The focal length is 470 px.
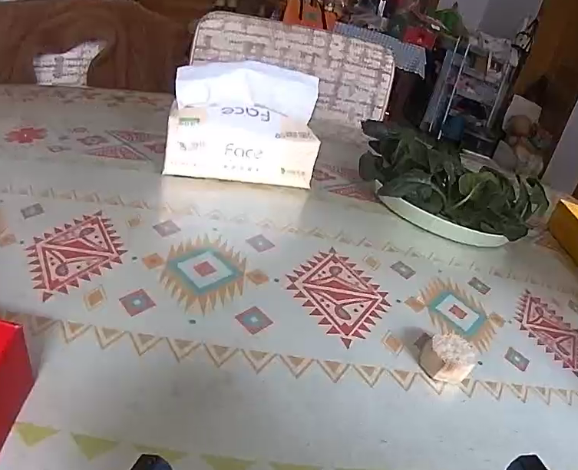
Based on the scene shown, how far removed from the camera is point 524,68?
11.277 ft

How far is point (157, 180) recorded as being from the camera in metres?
0.41

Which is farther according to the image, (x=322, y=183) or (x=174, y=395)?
(x=322, y=183)

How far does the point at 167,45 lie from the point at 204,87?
0.52 meters

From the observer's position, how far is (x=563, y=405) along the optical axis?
0.26 m

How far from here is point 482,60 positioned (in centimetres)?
359.2

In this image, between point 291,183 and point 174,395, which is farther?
point 291,183

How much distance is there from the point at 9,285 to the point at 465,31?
14.433ft

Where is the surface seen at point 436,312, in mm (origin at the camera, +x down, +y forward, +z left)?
(54, 325, -106)

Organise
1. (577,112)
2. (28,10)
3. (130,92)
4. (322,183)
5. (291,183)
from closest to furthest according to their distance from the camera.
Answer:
(291,183) → (322,183) → (130,92) → (28,10) → (577,112)

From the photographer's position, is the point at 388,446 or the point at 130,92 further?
the point at 130,92

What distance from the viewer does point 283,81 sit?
43.3cm

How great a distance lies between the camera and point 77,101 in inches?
23.21

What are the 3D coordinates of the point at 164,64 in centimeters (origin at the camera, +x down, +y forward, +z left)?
(-34.1, 86.4, 24.5)

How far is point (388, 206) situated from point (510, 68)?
382.0 centimetres

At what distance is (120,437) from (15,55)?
88.5 cm

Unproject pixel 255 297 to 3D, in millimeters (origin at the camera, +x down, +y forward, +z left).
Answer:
(39, 295, 21)

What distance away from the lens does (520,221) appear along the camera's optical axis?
0.42m

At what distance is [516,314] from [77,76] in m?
0.85

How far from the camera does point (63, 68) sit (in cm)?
81.5

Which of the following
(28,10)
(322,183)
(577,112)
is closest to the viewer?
(322,183)

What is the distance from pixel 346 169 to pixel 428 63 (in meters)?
3.79

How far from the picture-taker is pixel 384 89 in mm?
946
